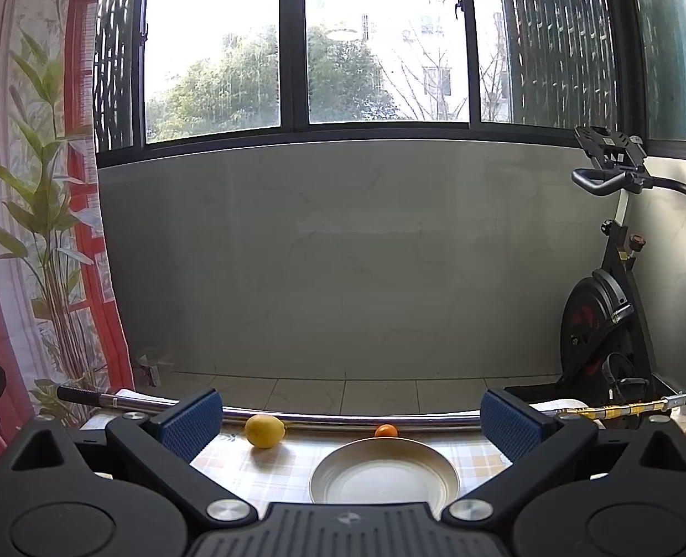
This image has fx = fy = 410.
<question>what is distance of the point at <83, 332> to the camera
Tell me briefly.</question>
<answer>3.2 ft from the camera.</answer>
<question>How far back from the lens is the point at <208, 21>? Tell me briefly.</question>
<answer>The depth is 5.0 ft.</answer>
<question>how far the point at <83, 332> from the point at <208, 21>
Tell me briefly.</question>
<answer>4.6 ft or so.</answer>
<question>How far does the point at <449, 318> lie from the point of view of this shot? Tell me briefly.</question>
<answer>It's 5.3 ft away.</answer>
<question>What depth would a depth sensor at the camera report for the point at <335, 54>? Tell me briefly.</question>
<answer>I'd say 5.0 ft.</answer>
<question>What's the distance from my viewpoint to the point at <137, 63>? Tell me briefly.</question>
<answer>The point at <137, 63> sits about 5.1 ft away.</answer>
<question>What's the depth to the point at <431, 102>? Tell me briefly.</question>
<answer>Its depth is about 5.0 ft.</answer>
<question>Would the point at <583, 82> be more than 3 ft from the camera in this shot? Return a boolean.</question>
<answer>true</answer>
